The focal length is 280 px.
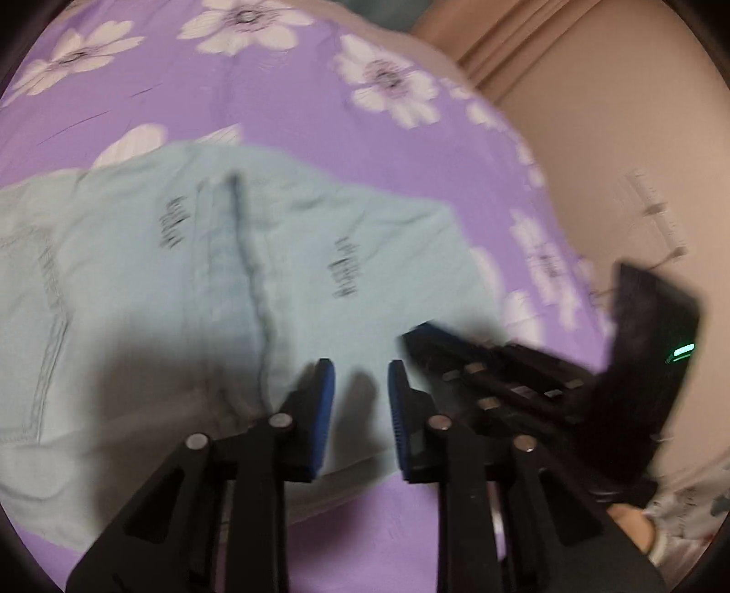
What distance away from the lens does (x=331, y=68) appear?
0.31 m

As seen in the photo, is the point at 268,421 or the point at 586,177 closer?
the point at 268,421

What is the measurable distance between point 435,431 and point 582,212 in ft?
3.99

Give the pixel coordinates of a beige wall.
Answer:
[616, 136]

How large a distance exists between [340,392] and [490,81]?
1621mm

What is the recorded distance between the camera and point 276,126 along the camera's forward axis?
0.21 m

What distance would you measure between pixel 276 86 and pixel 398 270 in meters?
0.27

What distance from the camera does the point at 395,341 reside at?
0.16m

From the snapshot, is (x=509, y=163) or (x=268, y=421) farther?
(x=509, y=163)

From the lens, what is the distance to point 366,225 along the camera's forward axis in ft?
0.64

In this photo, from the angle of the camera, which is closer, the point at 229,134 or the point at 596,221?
the point at 229,134

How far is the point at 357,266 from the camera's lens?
0.573 feet

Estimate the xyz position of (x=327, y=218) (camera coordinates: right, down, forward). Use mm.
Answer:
(-26, -53, 179)

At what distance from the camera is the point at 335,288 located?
15.9 cm

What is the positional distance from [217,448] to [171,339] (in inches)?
2.43

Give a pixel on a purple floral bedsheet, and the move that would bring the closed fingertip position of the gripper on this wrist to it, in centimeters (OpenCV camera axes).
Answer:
(256, 90), offset (-11.9, -26.1, 9.4)

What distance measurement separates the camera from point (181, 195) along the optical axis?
0.419ft

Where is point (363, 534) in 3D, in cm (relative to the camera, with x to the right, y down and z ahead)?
(-0.2, 11.5, 10.0)

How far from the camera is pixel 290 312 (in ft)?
0.45
